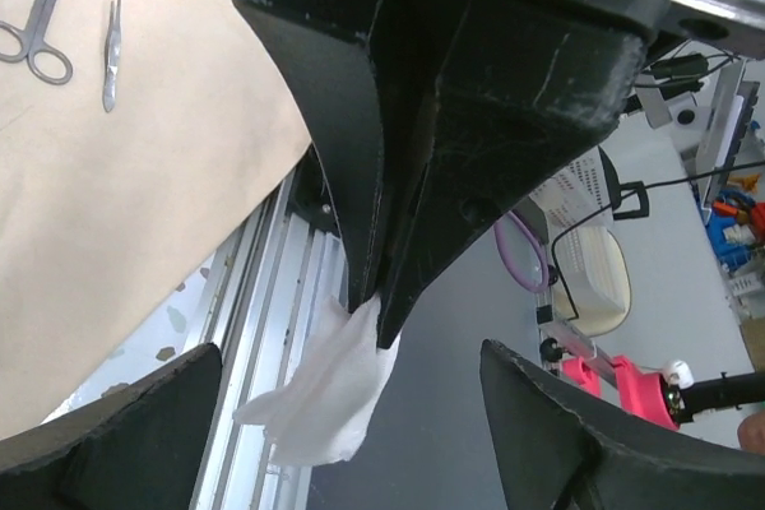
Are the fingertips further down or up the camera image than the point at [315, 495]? Up.
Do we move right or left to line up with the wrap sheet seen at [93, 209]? Left.
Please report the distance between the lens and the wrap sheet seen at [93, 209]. Around 12.8 in.
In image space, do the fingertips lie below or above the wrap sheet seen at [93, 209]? Below.
